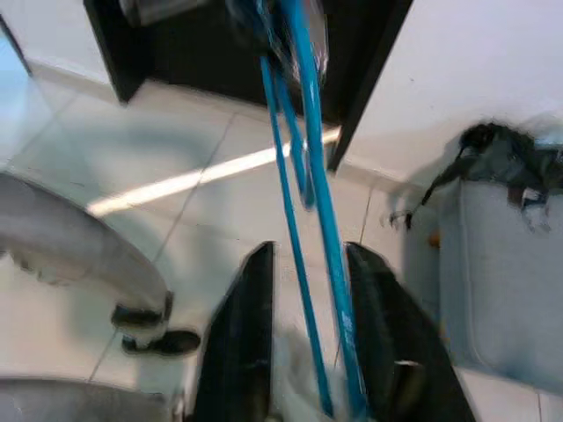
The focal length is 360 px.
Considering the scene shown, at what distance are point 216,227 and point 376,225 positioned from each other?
1.564 feet

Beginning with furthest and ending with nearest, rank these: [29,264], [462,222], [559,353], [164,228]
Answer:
[164,228] → [462,222] → [559,353] → [29,264]

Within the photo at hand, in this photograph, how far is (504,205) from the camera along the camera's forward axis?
80.0 centimetres

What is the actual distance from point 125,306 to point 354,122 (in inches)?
28.94

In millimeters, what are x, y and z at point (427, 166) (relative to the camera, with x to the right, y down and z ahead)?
(427, -111, 1036)

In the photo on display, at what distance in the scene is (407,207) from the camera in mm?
1123

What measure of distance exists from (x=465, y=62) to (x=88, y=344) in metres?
1.092

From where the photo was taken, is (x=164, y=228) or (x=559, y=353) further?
(x=164, y=228)

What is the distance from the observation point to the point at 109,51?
1015 millimetres

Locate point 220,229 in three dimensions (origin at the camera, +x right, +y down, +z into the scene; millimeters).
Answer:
(-173, 72, 1020)

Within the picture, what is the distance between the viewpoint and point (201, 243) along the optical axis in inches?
39.11

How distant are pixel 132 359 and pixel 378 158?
84.9 centimetres

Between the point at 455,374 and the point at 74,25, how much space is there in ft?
4.021

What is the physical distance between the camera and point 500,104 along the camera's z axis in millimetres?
850

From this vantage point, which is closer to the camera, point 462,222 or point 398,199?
point 462,222

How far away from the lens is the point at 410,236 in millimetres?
1070

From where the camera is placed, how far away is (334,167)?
1.133m

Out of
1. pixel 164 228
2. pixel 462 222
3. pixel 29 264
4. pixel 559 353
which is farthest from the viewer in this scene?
pixel 164 228

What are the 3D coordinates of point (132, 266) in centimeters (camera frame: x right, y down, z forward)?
(-20.4, 8.6, 48.9)

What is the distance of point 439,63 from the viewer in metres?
0.821

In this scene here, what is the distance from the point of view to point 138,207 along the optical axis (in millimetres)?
1026

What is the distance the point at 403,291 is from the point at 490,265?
0.754 m

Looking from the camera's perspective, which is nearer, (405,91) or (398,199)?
(405,91)
